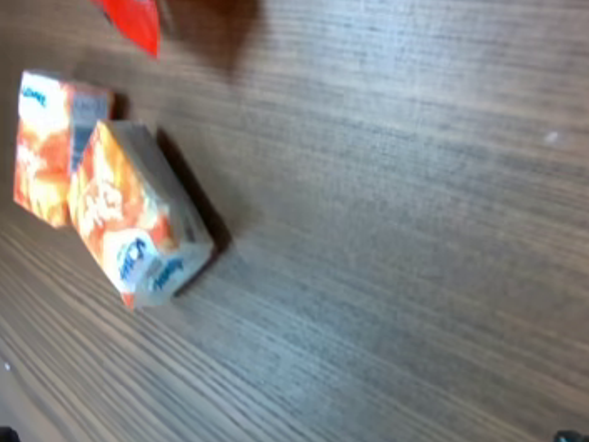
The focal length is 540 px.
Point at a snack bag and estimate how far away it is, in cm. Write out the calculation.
Position in the image: (135, 219)
Opposite edges: (89, 143), (177, 288)
Size in the image = √((177 − 89)² + (288 − 143)²) = 170 px
True size ≈ 7.5 cm
Depth = focal length × true size / size in the image = 540 × 7.5 / 170 = 23.8 cm
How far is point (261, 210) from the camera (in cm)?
22.4
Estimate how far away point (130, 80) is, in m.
0.267
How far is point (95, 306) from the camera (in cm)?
31.5
